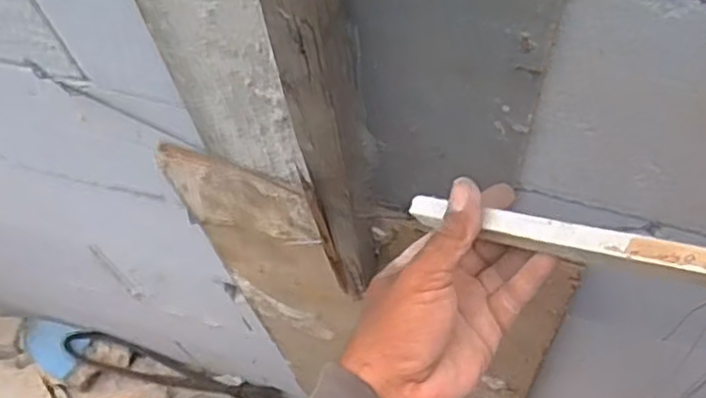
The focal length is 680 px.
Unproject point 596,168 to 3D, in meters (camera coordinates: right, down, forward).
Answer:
(0.172, -0.022, 0.461)

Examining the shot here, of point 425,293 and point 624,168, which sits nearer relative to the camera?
point 425,293

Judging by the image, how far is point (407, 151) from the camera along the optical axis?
20.15 inches

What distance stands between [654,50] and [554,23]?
0.188ft

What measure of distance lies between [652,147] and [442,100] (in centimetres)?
14.2

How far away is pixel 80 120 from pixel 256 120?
0.226 meters

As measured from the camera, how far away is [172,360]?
4.881 ft

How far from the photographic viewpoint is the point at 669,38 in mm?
349

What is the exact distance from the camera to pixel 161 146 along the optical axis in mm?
663

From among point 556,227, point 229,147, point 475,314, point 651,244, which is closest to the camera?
point 651,244

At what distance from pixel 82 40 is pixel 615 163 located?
0.414m

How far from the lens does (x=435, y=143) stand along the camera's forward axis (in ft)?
1.628

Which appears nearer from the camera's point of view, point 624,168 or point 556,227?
point 556,227

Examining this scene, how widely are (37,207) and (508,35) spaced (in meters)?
0.777

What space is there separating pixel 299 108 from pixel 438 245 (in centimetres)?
12.6

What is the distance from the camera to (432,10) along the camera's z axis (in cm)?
39.0

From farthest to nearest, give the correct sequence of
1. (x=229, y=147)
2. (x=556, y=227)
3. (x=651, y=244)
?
(x=229, y=147)
(x=556, y=227)
(x=651, y=244)

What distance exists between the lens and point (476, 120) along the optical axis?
0.455 m

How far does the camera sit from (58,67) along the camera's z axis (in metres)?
0.614

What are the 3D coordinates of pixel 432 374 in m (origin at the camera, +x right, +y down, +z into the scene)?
(0.048, 0.104, 0.390)

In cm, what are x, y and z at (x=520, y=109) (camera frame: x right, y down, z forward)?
(10.8, -5.7, 42.8)

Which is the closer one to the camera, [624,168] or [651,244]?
[651,244]

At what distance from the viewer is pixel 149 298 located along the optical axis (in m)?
1.172
